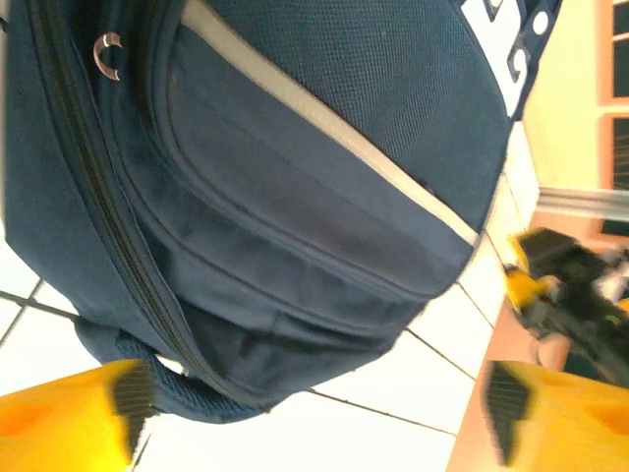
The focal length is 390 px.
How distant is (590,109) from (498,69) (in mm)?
446

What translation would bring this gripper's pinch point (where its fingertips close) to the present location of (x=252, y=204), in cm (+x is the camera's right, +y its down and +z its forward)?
(-2.8, -4.9, 7.6)

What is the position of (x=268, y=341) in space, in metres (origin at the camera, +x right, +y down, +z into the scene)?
(-0.023, 0.055, 0.206)

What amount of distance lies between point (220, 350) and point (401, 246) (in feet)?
0.383

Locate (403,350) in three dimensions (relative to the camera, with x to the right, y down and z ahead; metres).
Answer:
(0.108, 0.134, 0.462)

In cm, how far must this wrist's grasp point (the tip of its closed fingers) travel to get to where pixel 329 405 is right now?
30.4

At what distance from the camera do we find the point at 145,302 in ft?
0.496

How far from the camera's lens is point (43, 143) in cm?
13.9

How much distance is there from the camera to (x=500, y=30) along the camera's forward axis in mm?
260

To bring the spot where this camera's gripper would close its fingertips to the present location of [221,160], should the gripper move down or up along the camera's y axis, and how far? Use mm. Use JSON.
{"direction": "up", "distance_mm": 65}

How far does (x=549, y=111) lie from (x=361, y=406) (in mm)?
544

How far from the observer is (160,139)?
5.54 inches

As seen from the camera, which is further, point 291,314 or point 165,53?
point 291,314

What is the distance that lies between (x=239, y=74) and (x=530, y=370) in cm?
13.6

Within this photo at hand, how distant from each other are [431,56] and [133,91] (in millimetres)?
159

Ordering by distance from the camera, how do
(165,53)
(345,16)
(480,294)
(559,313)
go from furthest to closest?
1. (480,294)
2. (559,313)
3. (345,16)
4. (165,53)

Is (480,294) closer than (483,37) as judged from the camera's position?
No

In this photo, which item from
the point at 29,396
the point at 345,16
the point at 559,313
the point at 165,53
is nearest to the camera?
the point at 29,396

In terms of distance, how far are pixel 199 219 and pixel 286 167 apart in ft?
0.146

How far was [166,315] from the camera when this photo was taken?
0.154 meters

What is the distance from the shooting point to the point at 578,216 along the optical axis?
2.601 ft

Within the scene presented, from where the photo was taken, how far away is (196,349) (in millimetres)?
164

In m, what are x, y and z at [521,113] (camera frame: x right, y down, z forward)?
(0.169, -0.101, 0.313)

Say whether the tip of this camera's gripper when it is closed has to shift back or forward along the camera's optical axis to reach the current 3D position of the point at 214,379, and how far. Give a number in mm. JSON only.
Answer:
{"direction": "forward", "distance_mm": 80}

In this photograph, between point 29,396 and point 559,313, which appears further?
point 559,313

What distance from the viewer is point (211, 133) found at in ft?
0.490

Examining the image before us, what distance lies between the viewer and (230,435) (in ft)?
0.926
